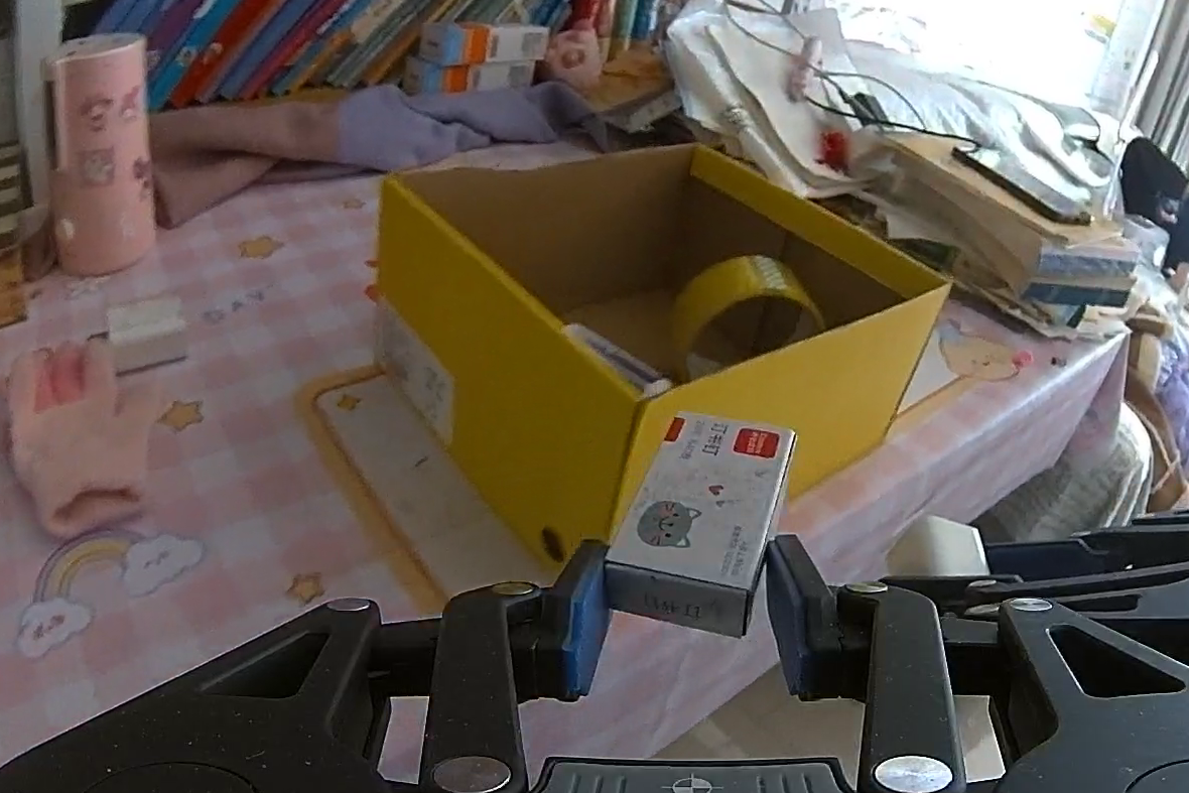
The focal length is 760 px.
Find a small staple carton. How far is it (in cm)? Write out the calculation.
Position in the image: (708, 525)
Edges: (631, 502), (772, 537)
Size in the image = √((772 - 631)² + (537 - 502)²) = 145 px
True size ≈ 2.9 cm
Depth = focal length · true size / size in the image = 760 · 2.9 / 145 = 15.2 cm
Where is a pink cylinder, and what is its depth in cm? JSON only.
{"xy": [104, 150], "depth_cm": 37.8}
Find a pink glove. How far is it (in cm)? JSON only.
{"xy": [74, 432], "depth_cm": 28.5}
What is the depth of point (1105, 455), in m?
0.890
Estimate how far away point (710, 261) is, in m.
0.535
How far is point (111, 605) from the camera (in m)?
0.239
